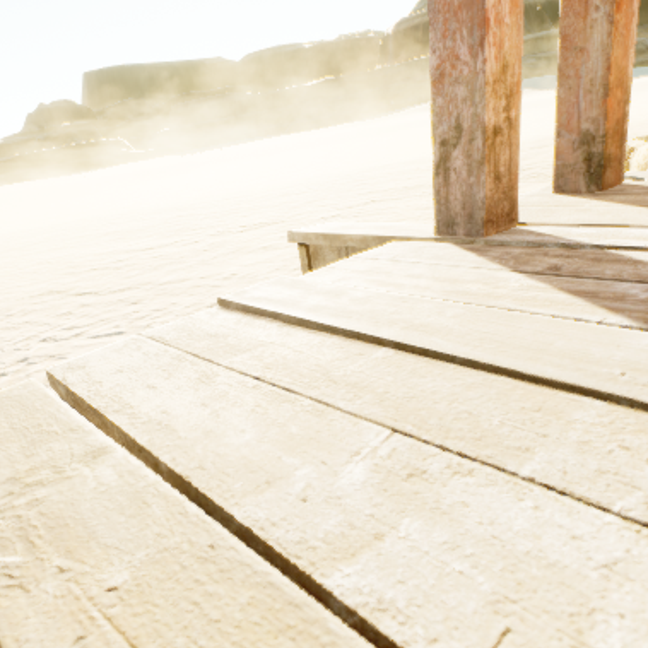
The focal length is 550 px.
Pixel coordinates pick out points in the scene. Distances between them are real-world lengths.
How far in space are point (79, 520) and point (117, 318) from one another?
8.40 feet

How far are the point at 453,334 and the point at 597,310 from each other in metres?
0.26

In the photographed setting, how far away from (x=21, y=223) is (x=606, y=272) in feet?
38.6

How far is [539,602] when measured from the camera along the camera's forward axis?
0.45 m

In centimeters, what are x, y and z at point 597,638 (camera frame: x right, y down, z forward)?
(20, 23, 42)

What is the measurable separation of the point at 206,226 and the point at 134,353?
16.9 feet

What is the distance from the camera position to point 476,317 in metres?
1.07

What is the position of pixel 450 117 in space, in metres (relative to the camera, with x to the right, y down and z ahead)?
(0.35, -0.58, 1.66)

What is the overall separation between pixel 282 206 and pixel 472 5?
5.36m

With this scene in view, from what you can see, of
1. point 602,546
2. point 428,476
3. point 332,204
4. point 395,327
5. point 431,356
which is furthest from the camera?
point 332,204

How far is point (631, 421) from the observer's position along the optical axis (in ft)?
2.26

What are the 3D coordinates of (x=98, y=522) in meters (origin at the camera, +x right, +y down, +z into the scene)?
(-0.27, 0.24, 0.60)

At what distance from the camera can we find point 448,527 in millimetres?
540

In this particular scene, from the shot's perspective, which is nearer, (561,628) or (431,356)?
(561,628)

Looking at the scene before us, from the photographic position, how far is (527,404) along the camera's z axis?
75cm

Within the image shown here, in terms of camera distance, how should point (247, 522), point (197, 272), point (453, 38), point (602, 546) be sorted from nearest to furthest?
point (602, 546), point (247, 522), point (453, 38), point (197, 272)

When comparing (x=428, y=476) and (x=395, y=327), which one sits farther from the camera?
(x=395, y=327)

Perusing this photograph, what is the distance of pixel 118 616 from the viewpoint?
1.54 ft

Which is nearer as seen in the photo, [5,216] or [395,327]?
[395,327]

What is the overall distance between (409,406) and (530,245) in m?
0.94

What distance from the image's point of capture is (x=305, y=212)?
592 cm

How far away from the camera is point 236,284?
11.1 feet

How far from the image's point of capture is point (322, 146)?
81.4 ft
